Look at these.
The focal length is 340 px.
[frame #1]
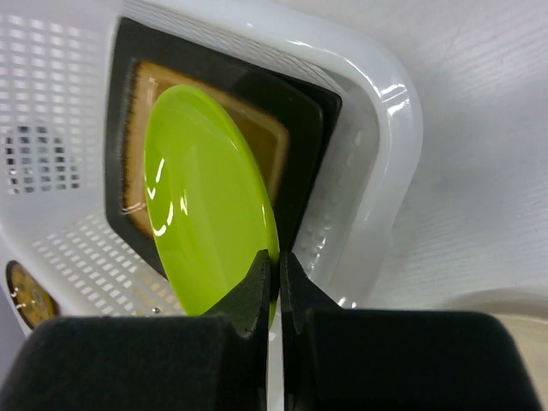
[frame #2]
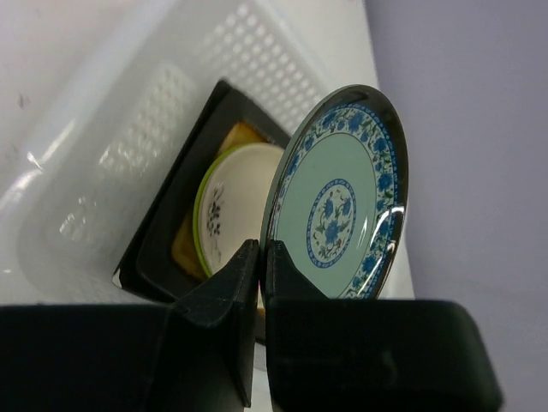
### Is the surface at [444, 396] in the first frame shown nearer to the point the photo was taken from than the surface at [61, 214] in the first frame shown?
yes

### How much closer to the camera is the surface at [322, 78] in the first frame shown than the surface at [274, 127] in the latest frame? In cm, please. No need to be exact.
14 centimeters

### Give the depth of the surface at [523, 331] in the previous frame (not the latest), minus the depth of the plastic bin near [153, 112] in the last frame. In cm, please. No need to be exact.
-7 centimeters

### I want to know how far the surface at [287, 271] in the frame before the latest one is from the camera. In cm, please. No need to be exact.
12 centimeters

